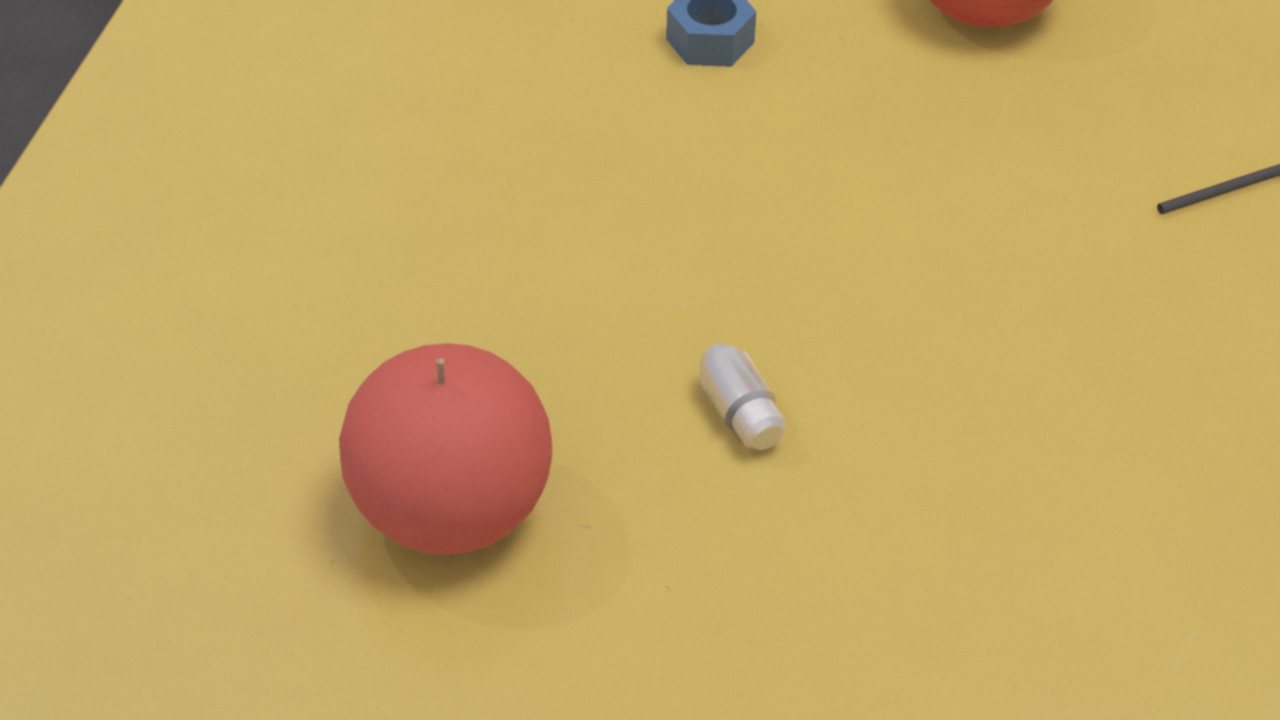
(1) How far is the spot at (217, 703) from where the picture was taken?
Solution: Estimated at 73.7 cm.
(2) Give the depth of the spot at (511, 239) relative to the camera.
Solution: The depth is 88.2 cm.
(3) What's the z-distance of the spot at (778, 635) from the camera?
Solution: 75.8 cm, roughly.
